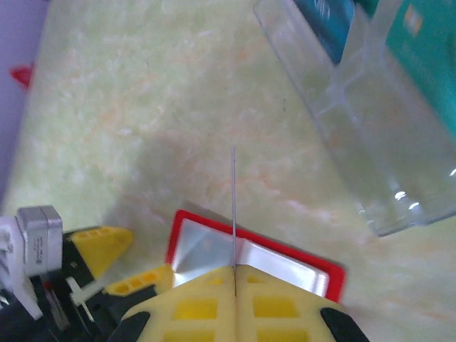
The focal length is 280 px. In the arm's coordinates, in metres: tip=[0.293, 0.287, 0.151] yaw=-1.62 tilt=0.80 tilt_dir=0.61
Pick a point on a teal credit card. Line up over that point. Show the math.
Teal credit card: at (422, 35)
Going straight down, the gripper lands at: (333, 244)
Offset right in the picture ≈ 0.067 m
Offset up in the picture ≈ 0.102 m
Picture right, in the arm's axes = (cos(yaw), sin(yaw)) = (cos(-1.62), sin(-1.62)) = (-0.049, -0.999)
Picture up, in the arm's axes = (-sin(yaw), cos(yaw)) = (0.999, -0.049)
Move = offset right × picture right + offset up × picture up = 0.067 × (-0.049, -0.999) + 0.102 × (0.999, -0.049) = (0.099, -0.072) m
Goal = tip + move = (0.293, 0.287) + (0.099, -0.072) = (0.392, 0.215) m
Length of the move = √(0.099² + (-0.072)²) = 0.122 m
Already lined up (within 0.02 m)? 0.122 ≥ 0.02, so no
